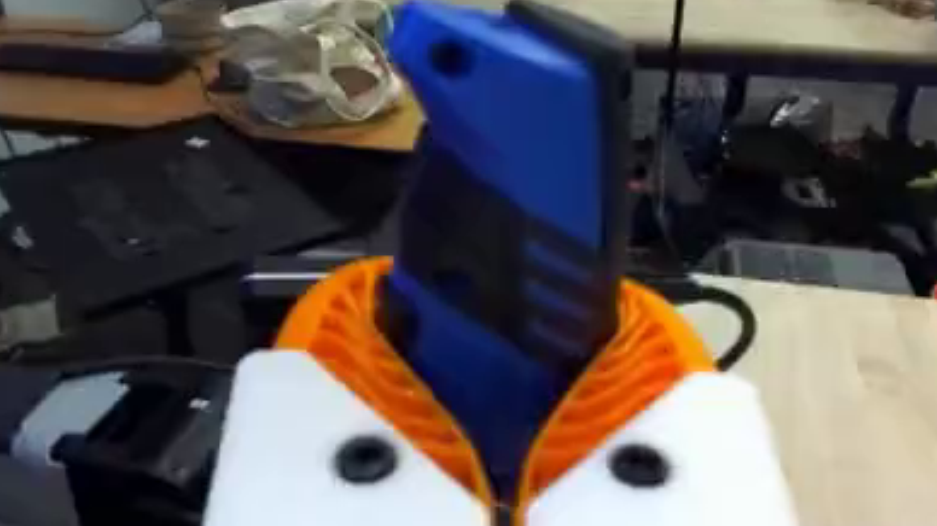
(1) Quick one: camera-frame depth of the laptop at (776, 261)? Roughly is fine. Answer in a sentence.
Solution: The laptop at (776, 261) sits 1.13 m from the camera.
